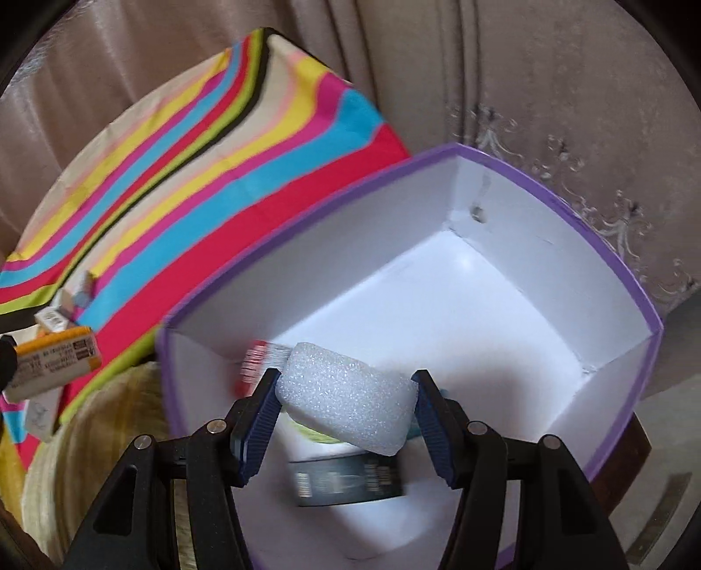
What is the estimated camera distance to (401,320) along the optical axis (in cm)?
25.7

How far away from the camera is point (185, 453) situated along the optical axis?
0.212 feet

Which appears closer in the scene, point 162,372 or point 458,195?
point 162,372

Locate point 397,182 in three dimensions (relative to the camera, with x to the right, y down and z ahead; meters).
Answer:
(0.043, -0.101, 0.205)

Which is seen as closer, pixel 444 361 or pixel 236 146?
pixel 444 361

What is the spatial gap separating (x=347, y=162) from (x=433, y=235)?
5.08 inches

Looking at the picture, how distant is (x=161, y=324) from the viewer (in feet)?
0.578

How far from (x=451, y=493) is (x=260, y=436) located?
0.617 feet

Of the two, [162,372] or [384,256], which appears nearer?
[162,372]

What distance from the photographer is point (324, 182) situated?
0.218 m

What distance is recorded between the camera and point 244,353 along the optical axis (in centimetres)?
25.8

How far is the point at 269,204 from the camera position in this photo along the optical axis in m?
0.218

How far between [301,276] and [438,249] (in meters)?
0.157

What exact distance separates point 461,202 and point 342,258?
137 mm

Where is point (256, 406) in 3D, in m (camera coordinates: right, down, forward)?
(-0.031, 0.036, 0.087)

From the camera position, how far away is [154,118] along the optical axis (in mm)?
393

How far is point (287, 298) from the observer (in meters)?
0.239
